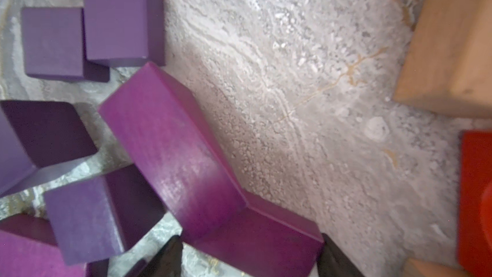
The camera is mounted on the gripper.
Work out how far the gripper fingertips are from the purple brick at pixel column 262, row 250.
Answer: 13 millimeters.
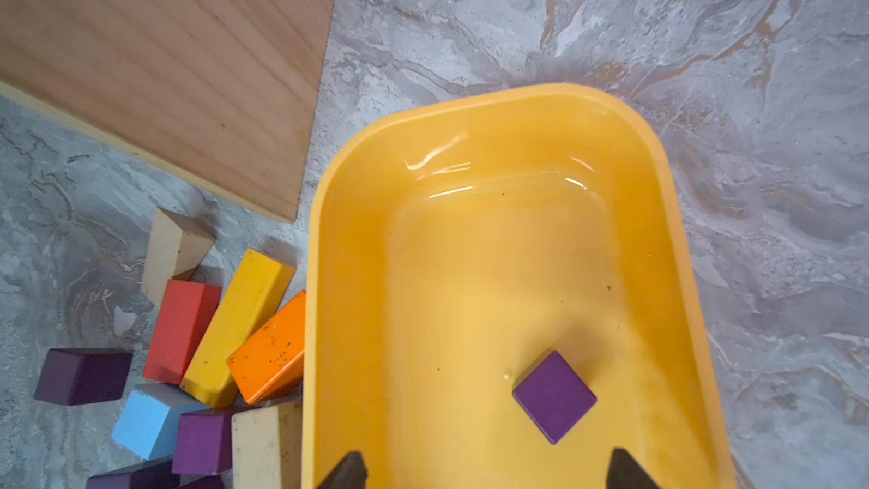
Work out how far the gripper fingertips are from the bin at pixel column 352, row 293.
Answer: 120 millimeters.
